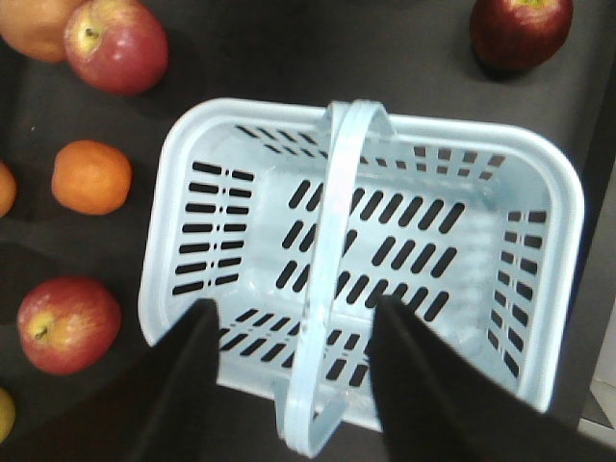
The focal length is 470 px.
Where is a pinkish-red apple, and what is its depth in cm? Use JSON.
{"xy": [69, 317], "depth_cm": 44.6}
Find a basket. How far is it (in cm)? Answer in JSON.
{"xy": [295, 214], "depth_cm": 46.1}
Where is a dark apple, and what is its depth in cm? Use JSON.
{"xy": [516, 34], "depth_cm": 35.2}
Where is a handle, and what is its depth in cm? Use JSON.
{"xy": [306, 432], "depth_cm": 21.1}
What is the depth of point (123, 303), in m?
0.514
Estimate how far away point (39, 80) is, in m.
0.553
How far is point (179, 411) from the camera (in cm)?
7.4
